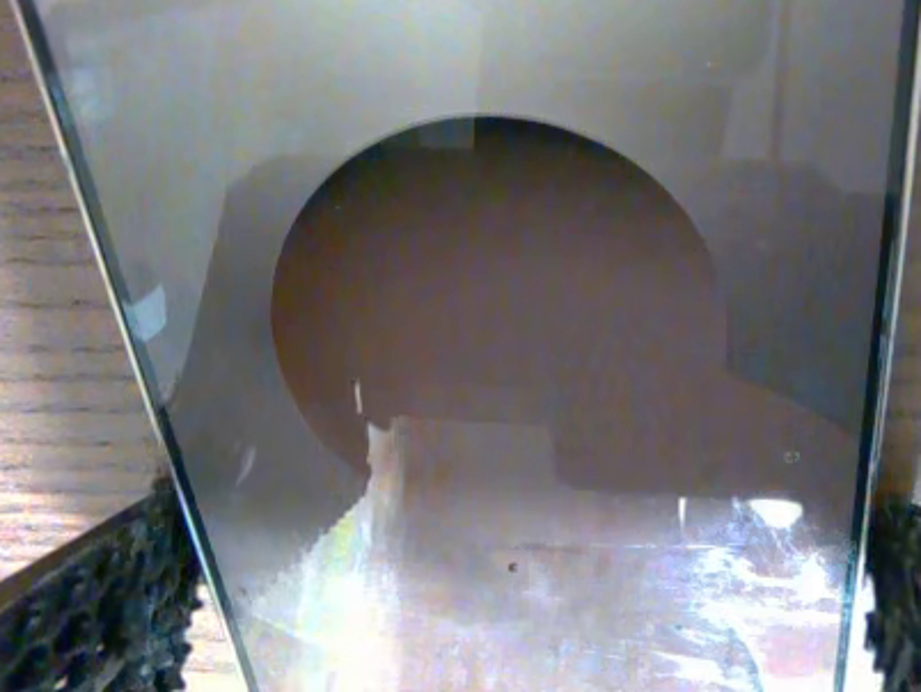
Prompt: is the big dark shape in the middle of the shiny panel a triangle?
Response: no, it's rounded, more like a circle.

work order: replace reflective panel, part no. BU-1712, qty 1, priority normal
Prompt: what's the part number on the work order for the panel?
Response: the part number is BU-1712.

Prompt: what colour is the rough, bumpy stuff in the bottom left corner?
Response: it's black.

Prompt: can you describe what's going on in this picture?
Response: a glossy, glass-like panel fills most of the view, with a big dark rounded shape on it and bright reflections near the bottom. there's a wood-grain surface behind it, and rough black material shows at the lower left and right edges.

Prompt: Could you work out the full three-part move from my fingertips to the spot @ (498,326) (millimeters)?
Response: Left 4 millimetres / up 34 millimetres / back 4 millimetres.

